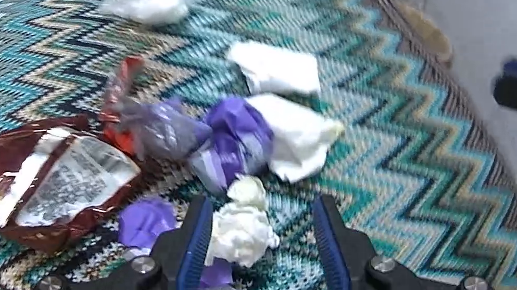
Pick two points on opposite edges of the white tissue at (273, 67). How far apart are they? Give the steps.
Physical span ≈ 6.4 cm
Edge pixels: (240, 67), (317, 69)
Apparent span = sqrt((317 - 240)^2 + (69 - 67)^2) = 77 px
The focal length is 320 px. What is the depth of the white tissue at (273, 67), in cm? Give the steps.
Distance from the camera = focal length * physical span / apparent span = 320 * 6.4 / 77 = 26.6 cm
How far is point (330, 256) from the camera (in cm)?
8.8
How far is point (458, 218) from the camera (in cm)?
21.2
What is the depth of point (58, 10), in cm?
28.5
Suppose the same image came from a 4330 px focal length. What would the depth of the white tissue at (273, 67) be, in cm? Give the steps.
Distance from the camera = focal length * physical span / apparent span = 4330 * 6.4 / 77 = 359.9 cm
